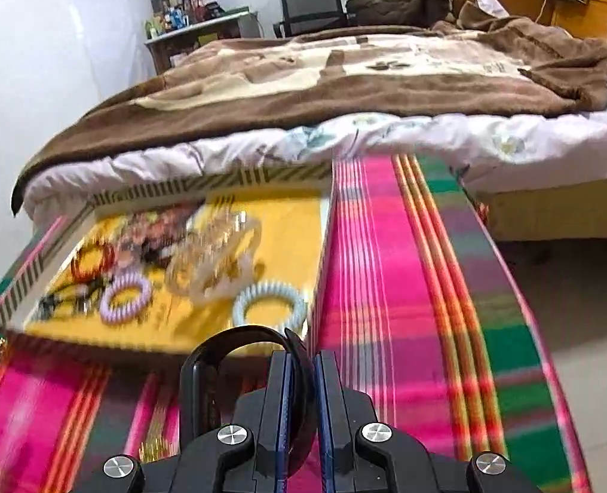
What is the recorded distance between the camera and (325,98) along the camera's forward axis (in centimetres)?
81.0

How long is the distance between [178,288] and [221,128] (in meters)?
0.563

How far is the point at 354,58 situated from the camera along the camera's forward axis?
1.155 m

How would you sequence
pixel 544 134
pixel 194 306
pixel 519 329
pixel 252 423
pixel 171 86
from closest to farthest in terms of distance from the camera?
pixel 252 423
pixel 519 329
pixel 194 306
pixel 544 134
pixel 171 86

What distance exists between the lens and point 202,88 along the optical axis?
976mm

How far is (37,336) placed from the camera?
0.244m

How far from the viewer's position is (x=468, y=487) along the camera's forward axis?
0.204 ft

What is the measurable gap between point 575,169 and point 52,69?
6.958 feet

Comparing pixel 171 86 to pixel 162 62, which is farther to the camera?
pixel 162 62

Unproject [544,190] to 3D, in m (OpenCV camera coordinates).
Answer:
(0.463, -0.114, 0.594)

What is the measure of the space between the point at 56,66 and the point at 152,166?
4.669 feet

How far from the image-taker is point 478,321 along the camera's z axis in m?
0.229

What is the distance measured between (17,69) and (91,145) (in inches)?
42.20

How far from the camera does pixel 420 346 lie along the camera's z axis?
22.5 centimetres

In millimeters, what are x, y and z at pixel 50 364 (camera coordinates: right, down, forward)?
(-225, 101, 258)

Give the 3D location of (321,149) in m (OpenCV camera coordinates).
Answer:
(0.031, -0.170, 0.632)

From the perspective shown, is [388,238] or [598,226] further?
[598,226]

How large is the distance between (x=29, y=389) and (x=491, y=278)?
39.7 cm

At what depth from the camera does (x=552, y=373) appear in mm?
185

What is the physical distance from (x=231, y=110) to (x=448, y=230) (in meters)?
0.678

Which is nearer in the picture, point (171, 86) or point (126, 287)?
point (126, 287)

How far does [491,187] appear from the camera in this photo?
0.605 m

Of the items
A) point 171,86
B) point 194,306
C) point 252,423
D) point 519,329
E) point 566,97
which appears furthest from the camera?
point 171,86
